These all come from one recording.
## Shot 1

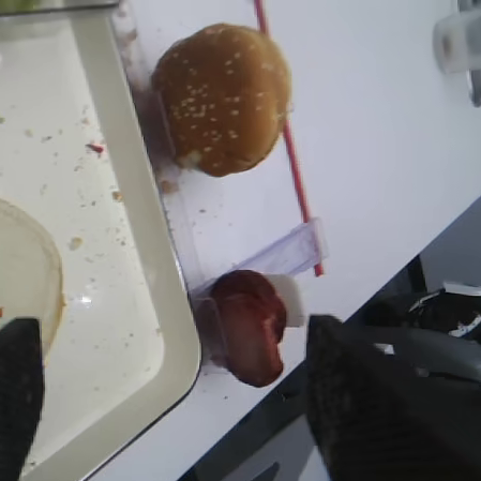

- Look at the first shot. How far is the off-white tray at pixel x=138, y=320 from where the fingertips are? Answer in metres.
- about 0.209 m
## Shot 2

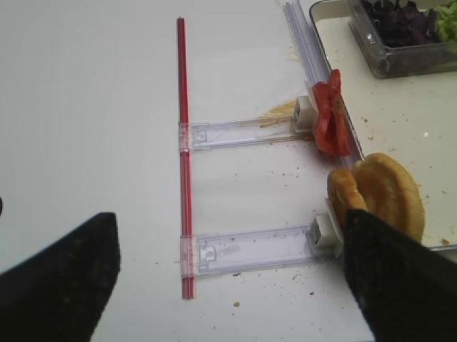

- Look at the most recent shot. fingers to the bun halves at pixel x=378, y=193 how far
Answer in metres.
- about 0.200 m
